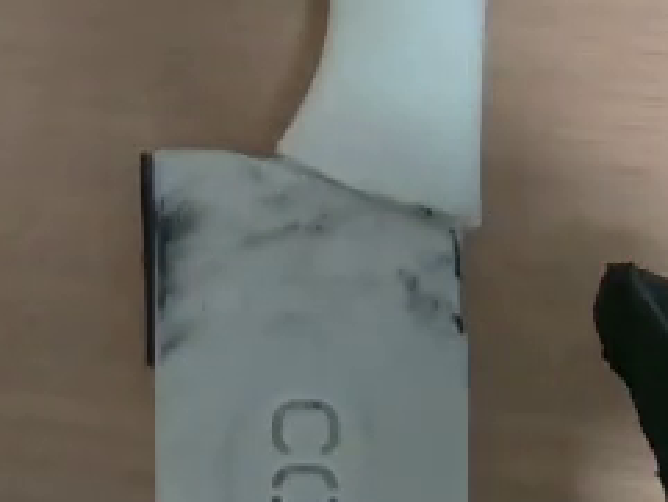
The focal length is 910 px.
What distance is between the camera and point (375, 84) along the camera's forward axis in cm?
14.5

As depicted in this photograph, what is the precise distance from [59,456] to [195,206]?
0.048 m

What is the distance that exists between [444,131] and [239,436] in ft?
0.187

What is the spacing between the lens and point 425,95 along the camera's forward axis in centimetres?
14.6

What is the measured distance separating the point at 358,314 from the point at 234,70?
51mm

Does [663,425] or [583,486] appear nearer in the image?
[663,425]

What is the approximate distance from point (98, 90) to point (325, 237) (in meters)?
0.050

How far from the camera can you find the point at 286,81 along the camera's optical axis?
0.158 metres

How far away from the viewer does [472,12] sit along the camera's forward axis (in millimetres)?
150

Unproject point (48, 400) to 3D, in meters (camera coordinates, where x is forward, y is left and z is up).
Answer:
(0.145, 0.048, -0.025)

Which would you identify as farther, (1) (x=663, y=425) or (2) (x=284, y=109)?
(2) (x=284, y=109)

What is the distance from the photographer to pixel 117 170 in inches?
6.00

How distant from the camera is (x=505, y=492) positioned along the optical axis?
15.3 cm

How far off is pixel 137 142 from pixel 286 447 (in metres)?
0.059

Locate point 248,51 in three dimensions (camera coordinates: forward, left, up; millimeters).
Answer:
(158, 15, 34)

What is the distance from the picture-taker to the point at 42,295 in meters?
0.147

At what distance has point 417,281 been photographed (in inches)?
5.46

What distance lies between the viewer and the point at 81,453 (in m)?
0.144

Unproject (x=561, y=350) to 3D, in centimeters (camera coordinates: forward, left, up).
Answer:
(15.7, -3.7, -1.7)

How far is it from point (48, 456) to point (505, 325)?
7.9 centimetres
